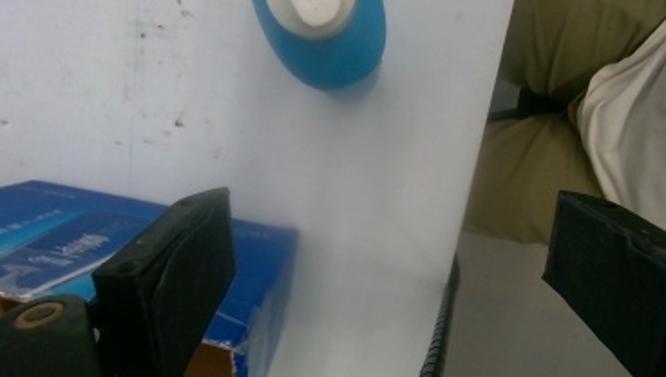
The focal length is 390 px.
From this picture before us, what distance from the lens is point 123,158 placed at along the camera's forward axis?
0.35m

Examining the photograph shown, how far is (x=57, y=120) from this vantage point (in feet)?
1.14

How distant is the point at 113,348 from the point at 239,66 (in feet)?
0.96

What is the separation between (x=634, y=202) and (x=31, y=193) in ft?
1.83

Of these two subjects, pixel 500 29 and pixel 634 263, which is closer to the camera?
pixel 634 263

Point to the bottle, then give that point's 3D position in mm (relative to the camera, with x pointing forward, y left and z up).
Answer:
(317,22), at (130, 5, 55)

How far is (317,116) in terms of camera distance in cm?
33.1

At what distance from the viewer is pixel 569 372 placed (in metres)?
1.04

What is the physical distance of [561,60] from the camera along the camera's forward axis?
17.08 inches

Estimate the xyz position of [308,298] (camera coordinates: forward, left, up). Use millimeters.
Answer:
(366, 22, -101)

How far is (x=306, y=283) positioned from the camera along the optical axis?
14.31 inches

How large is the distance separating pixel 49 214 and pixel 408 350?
31.9cm

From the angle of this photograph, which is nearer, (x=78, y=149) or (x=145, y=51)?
(x=145, y=51)

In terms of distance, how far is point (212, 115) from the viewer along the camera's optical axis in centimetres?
33.8

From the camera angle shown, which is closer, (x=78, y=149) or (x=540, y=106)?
(x=78, y=149)

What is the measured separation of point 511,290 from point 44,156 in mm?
1009

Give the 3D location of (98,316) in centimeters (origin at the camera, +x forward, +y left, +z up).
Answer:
(6.5, 3.8, -2.1)

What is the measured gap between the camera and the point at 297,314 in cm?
37.0
